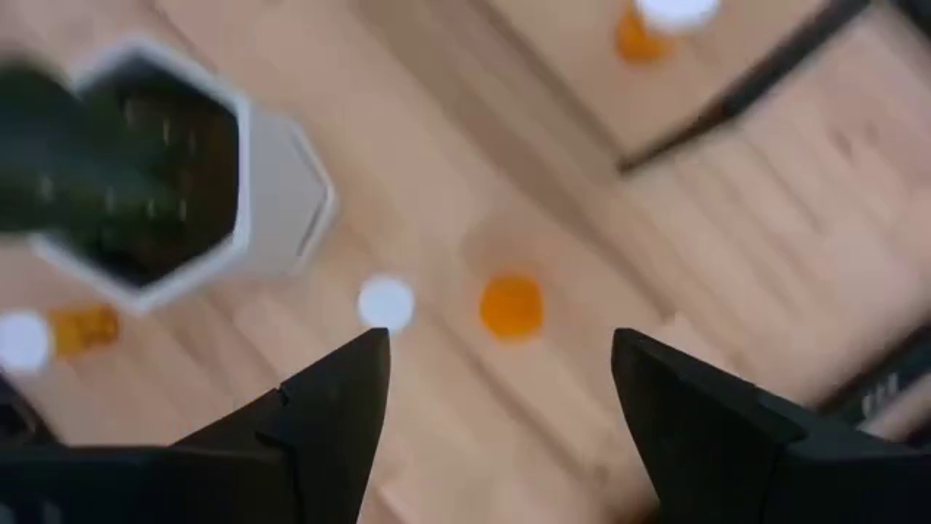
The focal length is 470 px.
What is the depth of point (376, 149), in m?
0.372
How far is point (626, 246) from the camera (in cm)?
35.6
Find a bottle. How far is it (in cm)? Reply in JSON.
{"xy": [655, 37], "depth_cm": 27.1}
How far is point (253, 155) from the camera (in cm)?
24.2
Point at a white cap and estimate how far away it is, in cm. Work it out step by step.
Location: (26, 341)
Opposite edges: (26, 310), (26, 374)
Size in the image = 374 − 310 = 64 px
True size ≈ 4.7 cm
Depth = focal length × true size / size in the image = 470 × 4.7 / 64 = 34.5 cm
